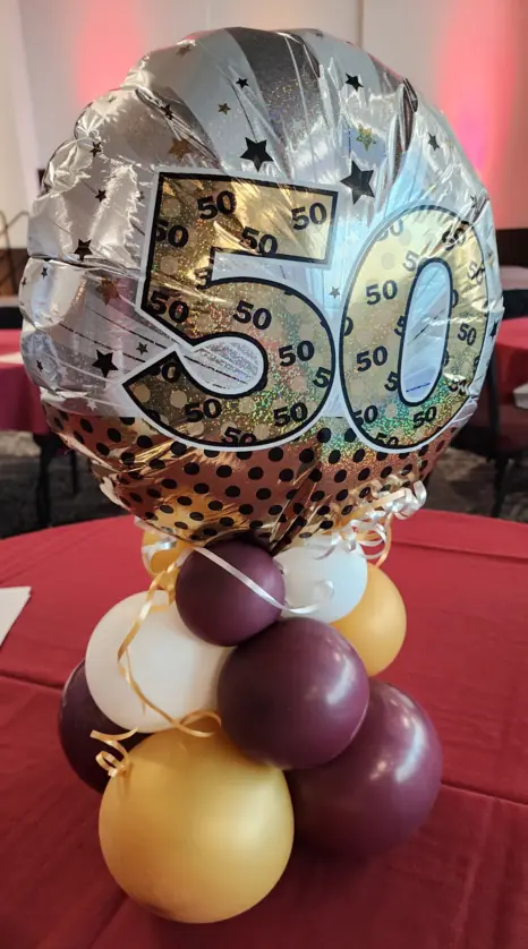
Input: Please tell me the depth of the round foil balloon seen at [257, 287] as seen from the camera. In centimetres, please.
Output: 80.0 cm
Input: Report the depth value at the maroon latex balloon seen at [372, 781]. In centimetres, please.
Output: 90.0 cm
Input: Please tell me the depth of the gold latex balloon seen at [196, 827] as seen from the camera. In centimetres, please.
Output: 83.7 cm
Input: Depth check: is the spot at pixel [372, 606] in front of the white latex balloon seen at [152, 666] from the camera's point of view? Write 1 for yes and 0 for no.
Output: 0
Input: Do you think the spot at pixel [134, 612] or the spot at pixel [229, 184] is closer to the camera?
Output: the spot at pixel [229, 184]
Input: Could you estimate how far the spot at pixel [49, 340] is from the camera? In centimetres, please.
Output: 83.1 cm
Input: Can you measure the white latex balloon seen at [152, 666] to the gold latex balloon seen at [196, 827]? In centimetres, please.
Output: 13.5 cm
